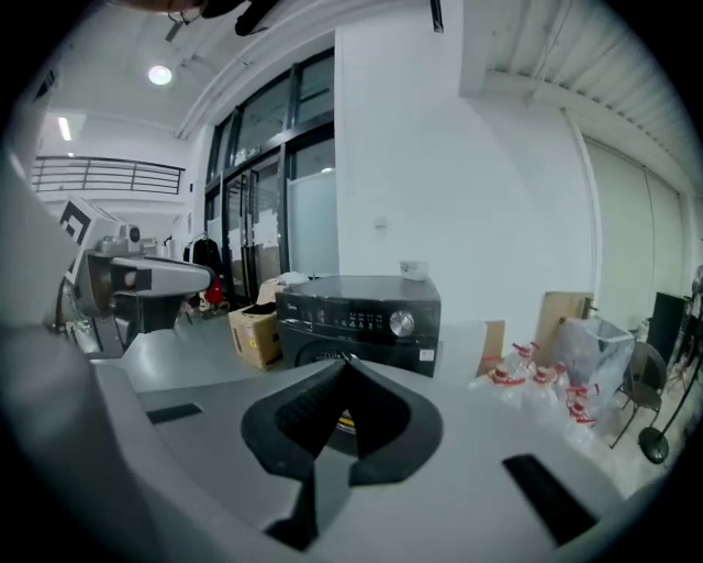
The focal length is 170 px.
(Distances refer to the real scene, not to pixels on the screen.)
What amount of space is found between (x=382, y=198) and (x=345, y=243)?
495mm

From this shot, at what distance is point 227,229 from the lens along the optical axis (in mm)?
2672

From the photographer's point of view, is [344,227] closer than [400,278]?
No

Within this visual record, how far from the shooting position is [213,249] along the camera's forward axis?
2636 mm

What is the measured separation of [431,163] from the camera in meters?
1.065

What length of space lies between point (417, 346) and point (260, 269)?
2606 mm

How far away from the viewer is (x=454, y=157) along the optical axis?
988 millimetres

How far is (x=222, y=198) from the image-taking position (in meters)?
2.561

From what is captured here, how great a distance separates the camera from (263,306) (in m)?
1.583

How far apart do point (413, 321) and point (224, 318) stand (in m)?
3.132

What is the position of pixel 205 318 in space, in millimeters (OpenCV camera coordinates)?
(-2619, 689, 2305)

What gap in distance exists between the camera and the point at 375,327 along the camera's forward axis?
1.502 feet

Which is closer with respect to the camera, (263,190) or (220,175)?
(263,190)

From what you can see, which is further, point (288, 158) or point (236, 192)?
point (236, 192)

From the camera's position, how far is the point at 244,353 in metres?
1.330

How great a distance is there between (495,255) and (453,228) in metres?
0.390

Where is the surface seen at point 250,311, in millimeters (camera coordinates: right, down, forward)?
(-1017, 319, 1463)

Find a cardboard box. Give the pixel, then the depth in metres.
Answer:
[256, 330], 1.194 metres
